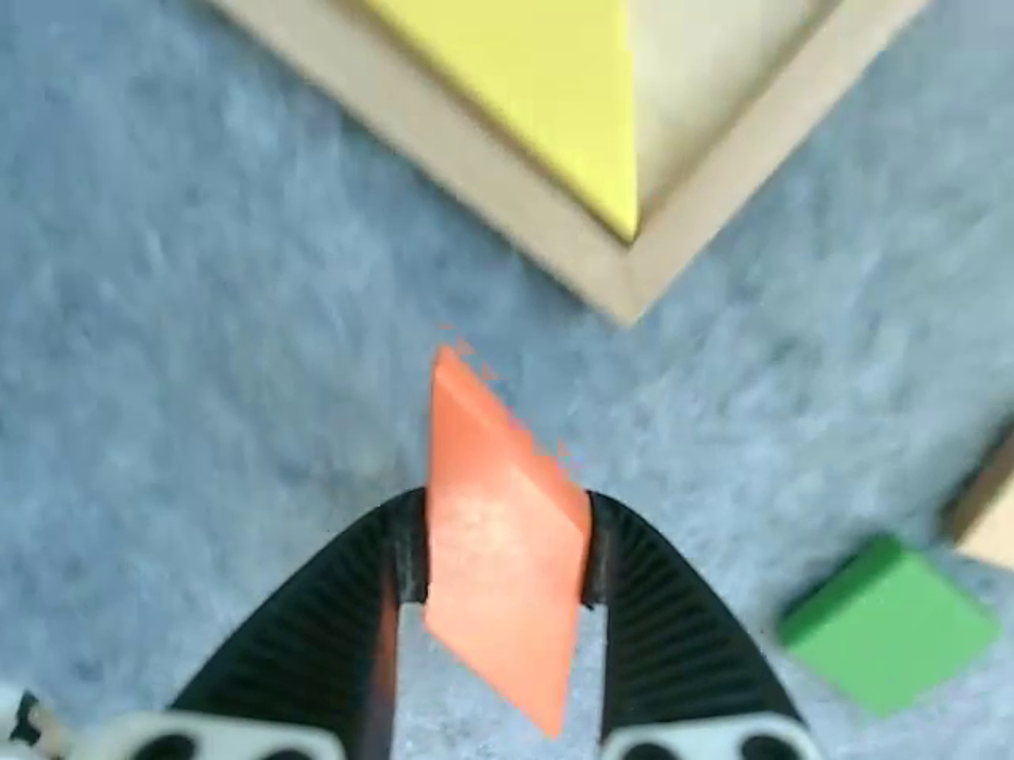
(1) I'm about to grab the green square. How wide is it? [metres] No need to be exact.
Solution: 0.03 m.
